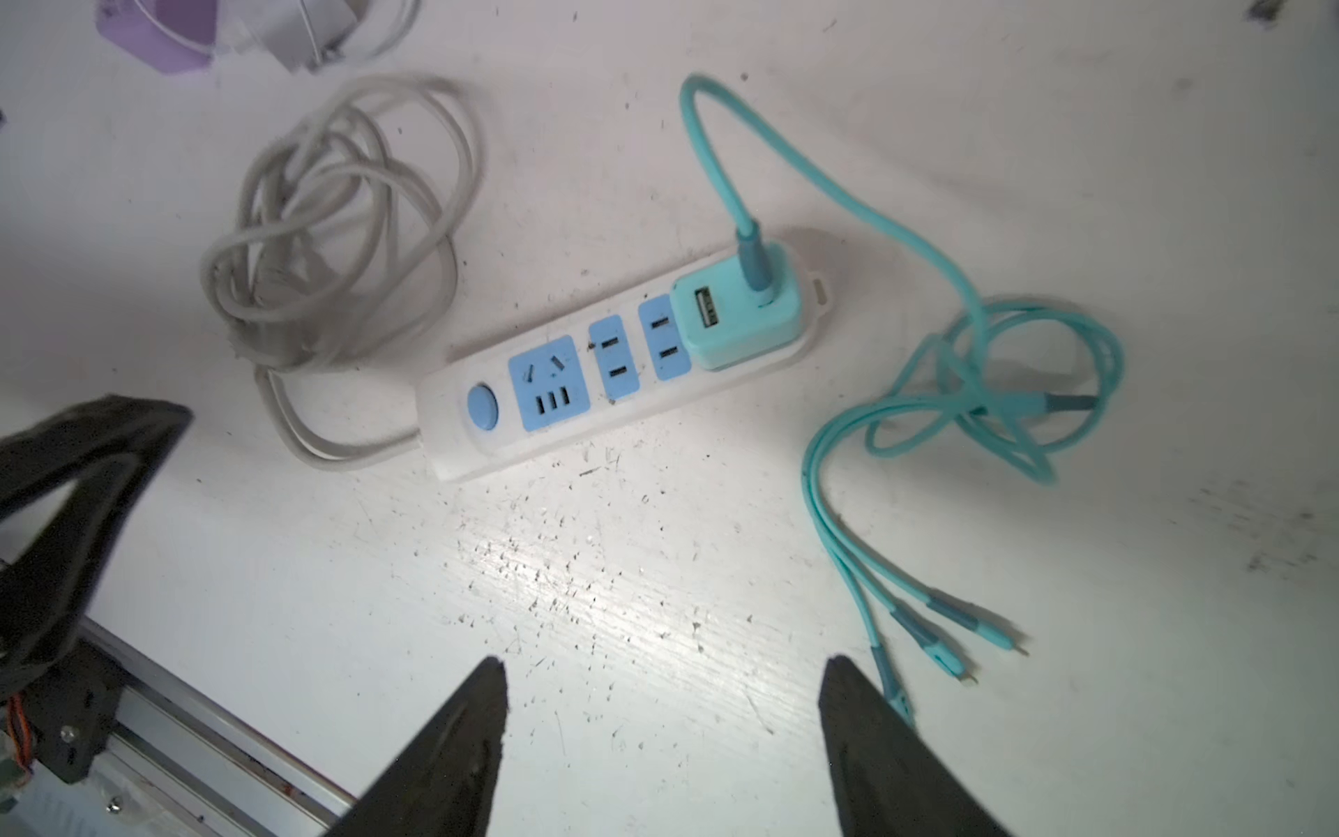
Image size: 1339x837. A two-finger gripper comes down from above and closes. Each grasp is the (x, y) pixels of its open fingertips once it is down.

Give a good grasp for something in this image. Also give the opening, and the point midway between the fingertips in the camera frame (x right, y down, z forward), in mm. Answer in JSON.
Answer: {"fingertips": [[584, 301], [627, 453]], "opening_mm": 74, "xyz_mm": [-30, -16, 230]}

